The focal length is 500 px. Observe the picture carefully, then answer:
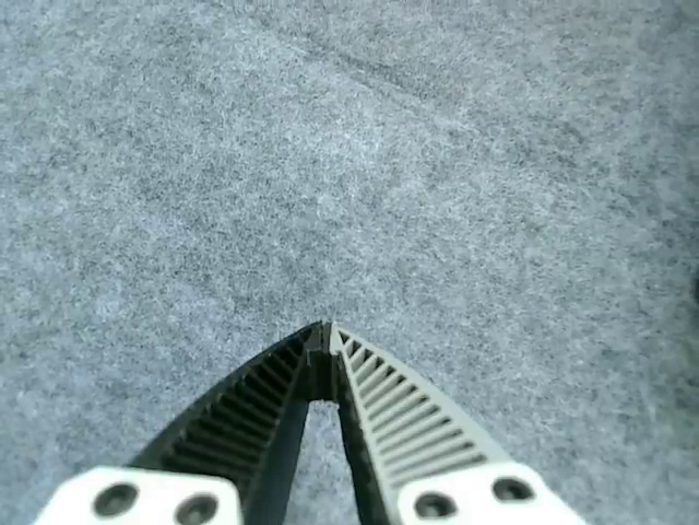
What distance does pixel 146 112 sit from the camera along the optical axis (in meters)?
0.158

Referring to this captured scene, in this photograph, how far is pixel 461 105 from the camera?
16.1 centimetres

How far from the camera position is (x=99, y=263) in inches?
5.80

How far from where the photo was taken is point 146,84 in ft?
0.522

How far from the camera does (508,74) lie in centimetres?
16.3

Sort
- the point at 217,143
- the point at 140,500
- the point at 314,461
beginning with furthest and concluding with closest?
the point at 217,143 > the point at 314,461 > the point at 140,500

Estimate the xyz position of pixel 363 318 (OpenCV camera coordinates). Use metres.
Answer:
(0.006, 0.018, 0.144)

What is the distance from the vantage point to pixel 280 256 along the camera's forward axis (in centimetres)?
14.8

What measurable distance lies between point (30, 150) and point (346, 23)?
0.109 meters

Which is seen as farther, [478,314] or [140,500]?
[478,314]

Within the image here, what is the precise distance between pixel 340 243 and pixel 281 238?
0.018 meters

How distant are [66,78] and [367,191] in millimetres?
105

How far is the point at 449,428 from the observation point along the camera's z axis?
0.293 ft

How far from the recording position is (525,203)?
0.153 m

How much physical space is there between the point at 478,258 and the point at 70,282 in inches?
4.75

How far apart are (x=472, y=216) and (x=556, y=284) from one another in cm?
3.2

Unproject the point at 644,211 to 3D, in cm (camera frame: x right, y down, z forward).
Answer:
(9.4, -1.4, 15.4)

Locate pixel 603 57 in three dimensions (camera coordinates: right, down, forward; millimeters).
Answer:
(88, -67, 167)

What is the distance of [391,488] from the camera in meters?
0.079

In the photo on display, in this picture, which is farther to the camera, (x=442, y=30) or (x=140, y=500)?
(x=442, y=30)

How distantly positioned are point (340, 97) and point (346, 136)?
1.3cm

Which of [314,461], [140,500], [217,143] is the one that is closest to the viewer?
[140,500]
